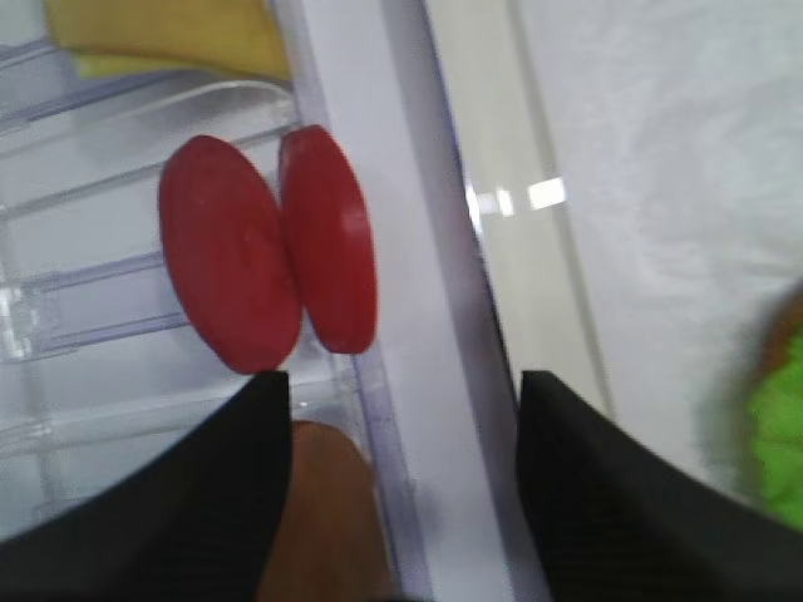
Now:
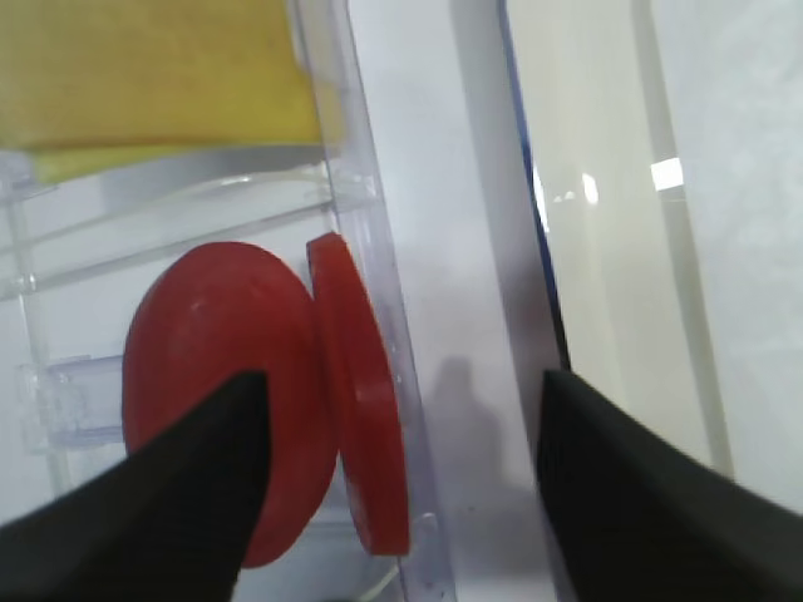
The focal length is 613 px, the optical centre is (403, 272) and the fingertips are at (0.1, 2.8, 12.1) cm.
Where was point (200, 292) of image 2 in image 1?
[206, 171]
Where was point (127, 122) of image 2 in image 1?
[144, 37]
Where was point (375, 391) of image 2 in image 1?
[357, 220]
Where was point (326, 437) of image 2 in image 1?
[293, 297]
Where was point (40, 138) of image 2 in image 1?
[84, 41]
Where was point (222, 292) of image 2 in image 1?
[219, 172]
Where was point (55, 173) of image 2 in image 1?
[89, 72]
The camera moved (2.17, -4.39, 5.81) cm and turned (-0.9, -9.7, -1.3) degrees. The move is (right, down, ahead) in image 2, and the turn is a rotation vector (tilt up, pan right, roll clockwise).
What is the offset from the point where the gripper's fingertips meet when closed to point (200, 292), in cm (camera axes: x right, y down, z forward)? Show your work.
Match in image 1: (206, 171)
Lens distortion: small
Without the rotation = (206, 171) rotated by (0.9, 9.7, 1.3) degrees = (318, 162)
Disparity in y = 162 - 292 = -130 px
Pixels from centre = 162 - 272 = -110 px
Depth = (focal length · move down - pixels from centre · move ahead) / disparity = (613 · (-4.39) - (-110) · 5.81) / (-130) = (-2691.07 - (-639.1)) / (-130) = -2051.97 / (-130) = 15.8 cm
Right of the camera = (x - centre x) · depth / focal length = (200 - 403) · 15.8 / 613 = -5.2 cm
Down from the camera = (y - centre y) · depth / focal length = (292 - 272) · 15.8 / 613 = 0.5 cm
Offset = (right, down, depth) - fingertips = (-5.2, 0.5, 15.8) - (0.1, 2.8, 12.1) = (-5.3, -2.3, 3.7) cm
Is that point where the fingertips would close? no
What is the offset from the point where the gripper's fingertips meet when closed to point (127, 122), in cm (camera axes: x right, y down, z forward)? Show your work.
Match in image 1: (144, 37)
Lens distortion: small
Without the rotation = (144, 37) rotated by (0.9, 9.7, 1.3) degrees = (263, 34)
Disparity in x = 263 - 127 = 136 px
Pixels from centre = 263 - 403 = -140 px
Depth = (focal length · move right - pixels from centre · move ahead) / disparity = (613 · 2.17 - (-140) · 5.81) / 136 = (1330.21 - (-813.4)) / 136 = 2143.61 / 136 = 15.8 cm
Right of the camera = (x - centre x) · depth / focal length = (127 - 403) · 15.8 / 613 = -7.1 cm
Down from the camera = (y - centre y) · depth / focal length = (122 - 272) · 15.8 / 613 = -3.9 cm
Offset = (right, down, depth) - fingertips = (-7.1, -3.9, 15.8) - (0.1, 2.8, 12.1) = (-7.2, -6.7, 3.7) cm
Is that point where the fingertips would close? no
